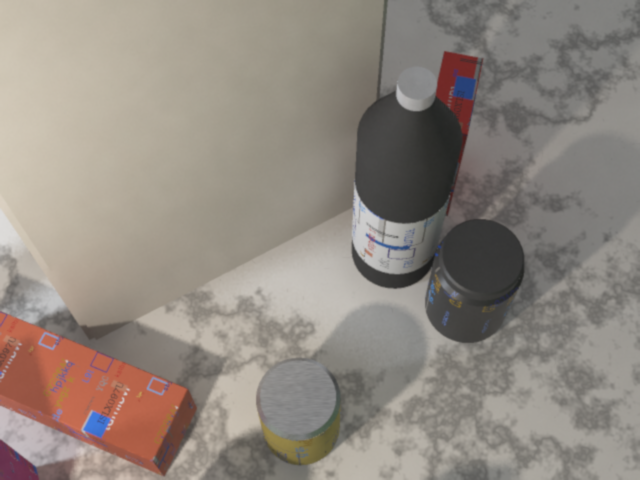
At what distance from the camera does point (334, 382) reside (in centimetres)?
86.5

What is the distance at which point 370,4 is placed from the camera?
0.752 m

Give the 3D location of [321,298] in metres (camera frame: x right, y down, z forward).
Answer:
(0.002, 0.060, 1.015)

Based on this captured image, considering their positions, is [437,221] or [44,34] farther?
[437,221]

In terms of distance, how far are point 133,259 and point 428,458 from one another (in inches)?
13.24

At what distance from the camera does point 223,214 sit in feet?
3.000

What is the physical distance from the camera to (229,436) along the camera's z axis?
0.956 metres

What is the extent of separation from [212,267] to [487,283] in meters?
0.283

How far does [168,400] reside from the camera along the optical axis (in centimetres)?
90.0

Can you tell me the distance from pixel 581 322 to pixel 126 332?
46.0 cm

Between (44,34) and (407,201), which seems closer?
(44,34)

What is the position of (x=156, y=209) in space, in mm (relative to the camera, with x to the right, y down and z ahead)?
(-139, -26, 842)

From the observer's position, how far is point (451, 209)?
105.6 cm

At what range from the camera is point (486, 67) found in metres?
1.131

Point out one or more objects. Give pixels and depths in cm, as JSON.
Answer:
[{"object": "jar", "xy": [474, 280], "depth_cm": 88.3}]

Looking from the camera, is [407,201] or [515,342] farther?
[515,342]

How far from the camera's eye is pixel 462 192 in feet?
3.492

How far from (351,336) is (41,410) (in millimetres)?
307
